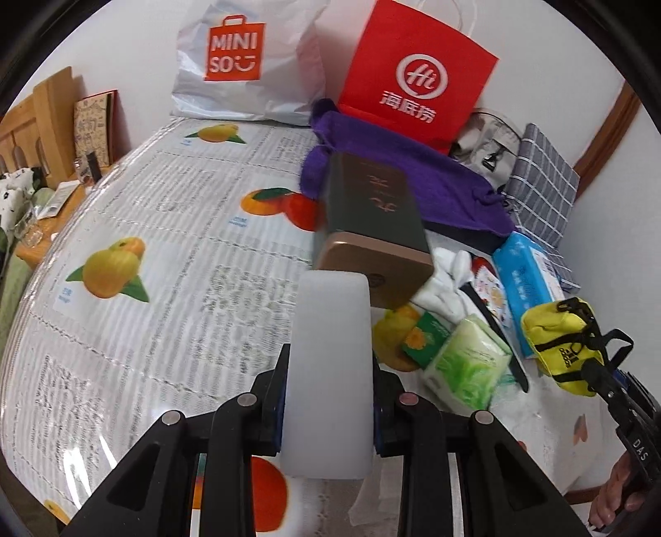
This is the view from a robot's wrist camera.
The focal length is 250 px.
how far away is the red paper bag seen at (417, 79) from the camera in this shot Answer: Its depth is about 288 mm.
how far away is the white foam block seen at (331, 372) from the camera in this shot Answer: Its depth is about 87 mm.
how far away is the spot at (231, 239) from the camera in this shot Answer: Its depth is about 201 mm.
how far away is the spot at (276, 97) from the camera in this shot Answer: Its depth is about 285 mm.
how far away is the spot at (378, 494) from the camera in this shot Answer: Its depth is about 124 mm.
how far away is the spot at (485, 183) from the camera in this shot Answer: Its depth is about 393 mm.
